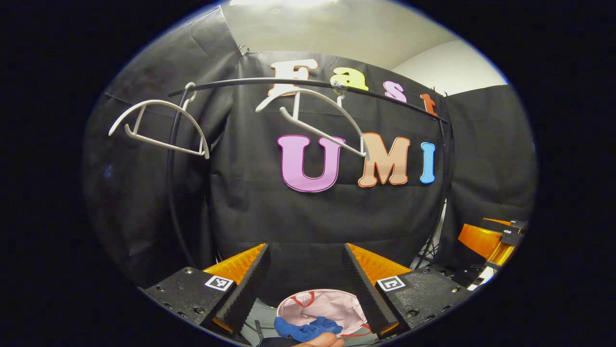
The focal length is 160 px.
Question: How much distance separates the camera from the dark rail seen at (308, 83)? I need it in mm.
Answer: Around 283 mm

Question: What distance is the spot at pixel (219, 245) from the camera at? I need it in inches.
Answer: Around 23 in

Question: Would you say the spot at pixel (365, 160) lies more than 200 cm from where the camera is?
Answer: No

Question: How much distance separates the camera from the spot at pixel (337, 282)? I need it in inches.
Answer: Around 26 in

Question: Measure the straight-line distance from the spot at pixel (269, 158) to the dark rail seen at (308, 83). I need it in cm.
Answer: Around 45 cm

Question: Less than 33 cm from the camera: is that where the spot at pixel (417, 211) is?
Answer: No

